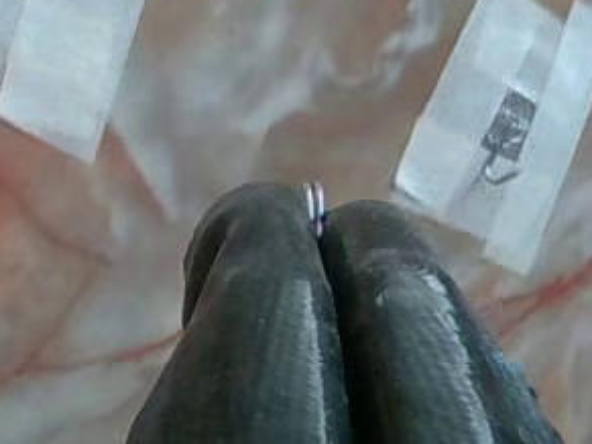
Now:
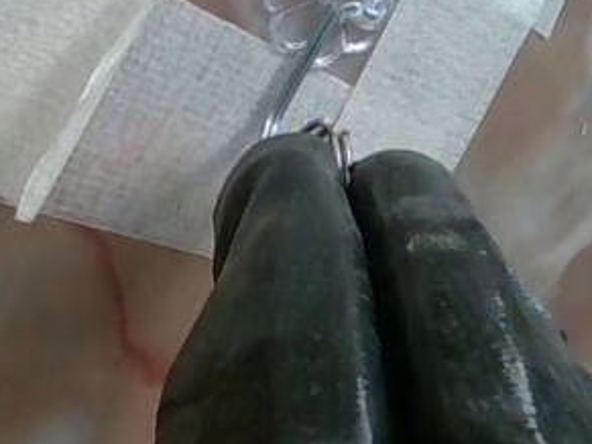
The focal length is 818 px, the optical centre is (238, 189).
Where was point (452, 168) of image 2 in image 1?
[124, 49]
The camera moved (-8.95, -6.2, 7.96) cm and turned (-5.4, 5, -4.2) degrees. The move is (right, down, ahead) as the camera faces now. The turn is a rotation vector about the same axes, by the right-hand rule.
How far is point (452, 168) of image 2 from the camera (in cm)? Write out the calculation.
Match in image 1: (124, 49)
Lens distortion: small
Without the rotation = (124, 49) rotated by (5.4, -5, 4.2) degrees = (61, -46)
Shift in x = 61 - 452 = -391 px
Pixels from centre = 61 - 238 = -177 px
Depth = (focal length × move right - pixels from centre × move ahead) / shift = (818 × (-8.95) - (-177) × 7.96) / (-391) = (-7321.1 - (-1408.92)) / (-391) = -5912.18 / (-391) = 15.1 cm
